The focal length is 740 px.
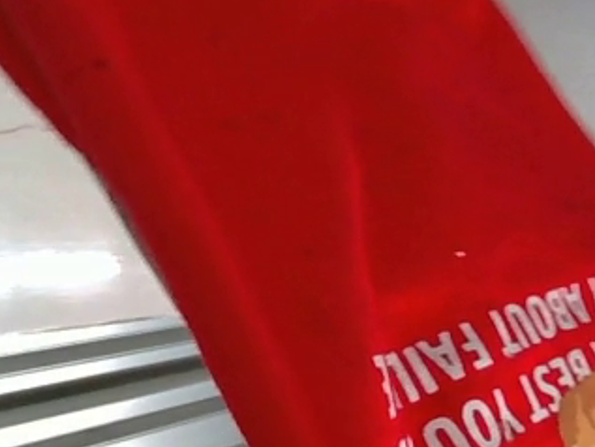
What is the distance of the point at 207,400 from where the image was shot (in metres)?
0.318

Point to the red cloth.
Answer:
(350, 239)

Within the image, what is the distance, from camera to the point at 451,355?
13.0cm

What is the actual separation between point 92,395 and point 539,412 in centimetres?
19.0

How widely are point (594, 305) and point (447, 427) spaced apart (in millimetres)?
62

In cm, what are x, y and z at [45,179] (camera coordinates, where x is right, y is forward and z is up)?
(-8.0, 24.1, 1.3)

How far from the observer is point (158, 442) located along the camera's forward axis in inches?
12.04

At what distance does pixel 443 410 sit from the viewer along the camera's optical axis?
0.122 metres

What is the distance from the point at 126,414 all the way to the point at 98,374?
0.025m

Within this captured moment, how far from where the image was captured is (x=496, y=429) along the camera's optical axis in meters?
0.125

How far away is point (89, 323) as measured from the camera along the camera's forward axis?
0.267 m

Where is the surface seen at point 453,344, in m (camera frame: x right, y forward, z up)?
(0.028, 0.132, -0.022)

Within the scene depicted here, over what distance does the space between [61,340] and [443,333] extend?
0.561ft

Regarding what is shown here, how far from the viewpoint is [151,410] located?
11.73 inches

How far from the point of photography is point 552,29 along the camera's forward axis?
16.20 inches
